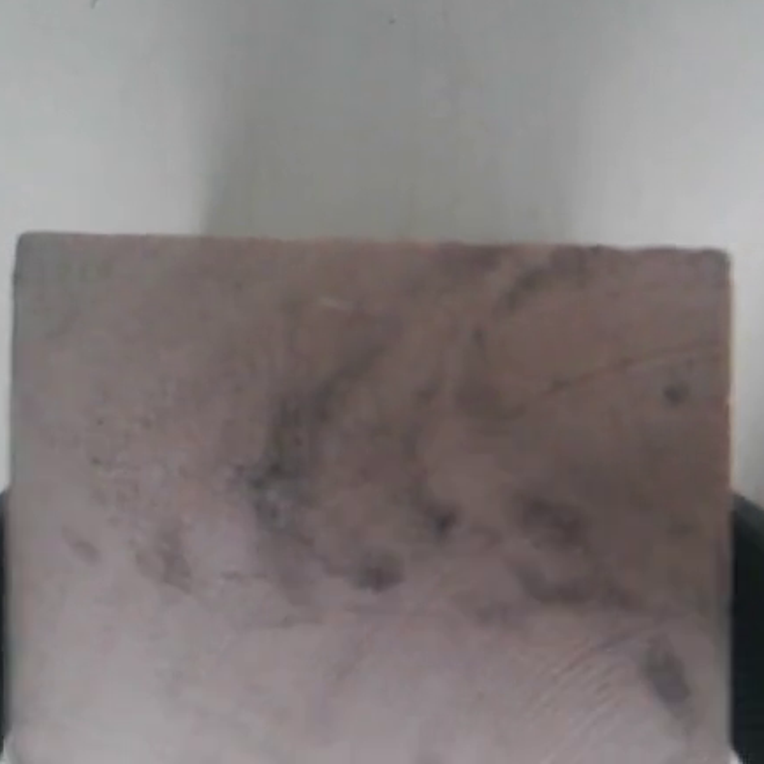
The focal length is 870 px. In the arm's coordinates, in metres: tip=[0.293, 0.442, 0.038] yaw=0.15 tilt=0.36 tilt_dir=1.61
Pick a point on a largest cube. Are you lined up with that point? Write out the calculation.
Largest cube: at (374, 481)
Where the gripper would land: (380, 549)
Gap right in the image ≈ -0.004 m
Gap up in the image ≈ 0.016 m
Image right, in the arm's axes = (cos(yaw), sin(yaw)) = (cos(0.15), sin(0.15)) = (0.989, 0.149)
Image up, in the arm's axes = (-sin(yaw), cos(yaw)) = (-0.149, 0.989)
Move = gap right · image right + gap up · image up = -0.004 · (0.989, 0.149) + 0.016 · (-0.149, 0.989) = (-0.006, 0.015) m
New position = tip + move = (0.293, 0.442) + (-0.006, 0.015) = (0.287, 0.457) m
Distance to move = √((-0.006)² + 0.015²) = 0.016 m
Lined up (within 0.02 m)? 0.016 < 0.02, so yes
